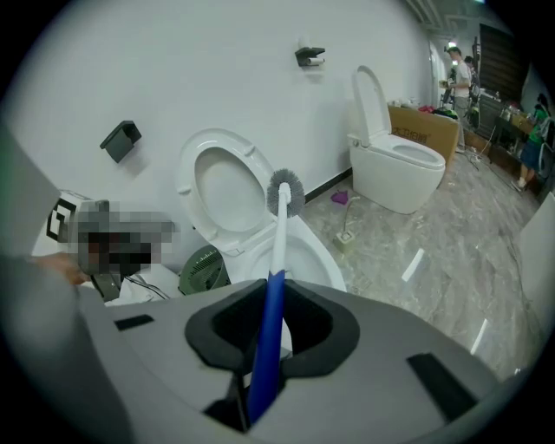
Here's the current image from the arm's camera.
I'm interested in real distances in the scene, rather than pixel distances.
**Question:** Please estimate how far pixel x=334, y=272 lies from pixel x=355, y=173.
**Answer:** about 0.935 m

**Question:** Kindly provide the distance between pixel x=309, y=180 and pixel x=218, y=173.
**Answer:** about 0.804 m

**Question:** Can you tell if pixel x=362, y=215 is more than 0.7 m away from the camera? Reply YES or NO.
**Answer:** YES

